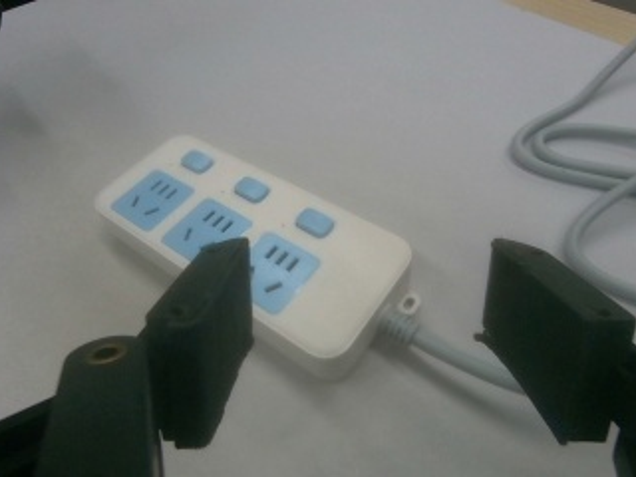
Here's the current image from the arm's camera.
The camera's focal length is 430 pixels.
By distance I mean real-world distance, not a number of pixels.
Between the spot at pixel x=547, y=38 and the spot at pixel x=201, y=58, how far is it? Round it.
~0.29 m.
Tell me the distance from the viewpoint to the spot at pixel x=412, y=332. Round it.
~0.19 m.
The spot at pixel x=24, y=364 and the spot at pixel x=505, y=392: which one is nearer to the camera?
The spot at pixel x=505, y=392.
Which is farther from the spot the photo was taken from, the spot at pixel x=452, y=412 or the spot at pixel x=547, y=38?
The spot at pixel x=547, y=38.
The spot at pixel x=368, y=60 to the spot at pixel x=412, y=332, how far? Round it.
~0.24 m.
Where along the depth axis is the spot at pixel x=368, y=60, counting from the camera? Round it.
~0.34 m.
